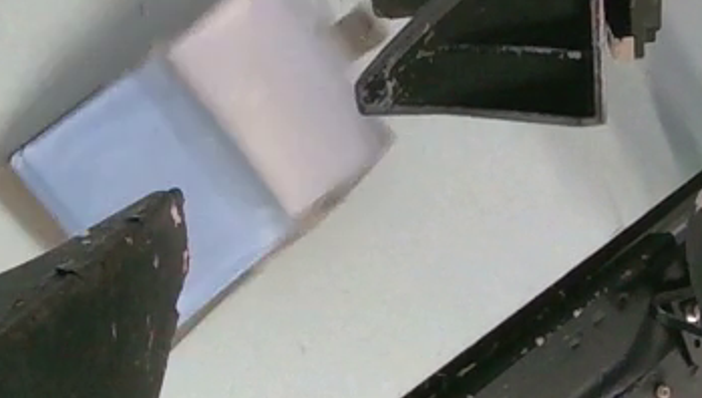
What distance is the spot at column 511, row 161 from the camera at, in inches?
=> Around 19.1 in.
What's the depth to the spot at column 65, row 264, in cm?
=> Around 11.4 cm.
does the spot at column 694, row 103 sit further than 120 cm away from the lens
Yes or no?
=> No.
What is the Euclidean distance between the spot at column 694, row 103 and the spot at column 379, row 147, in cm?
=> Around 26.0 cm.
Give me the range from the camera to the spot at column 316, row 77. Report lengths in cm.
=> Around 42.5 cm.
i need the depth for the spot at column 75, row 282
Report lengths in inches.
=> Around 4.3 in.
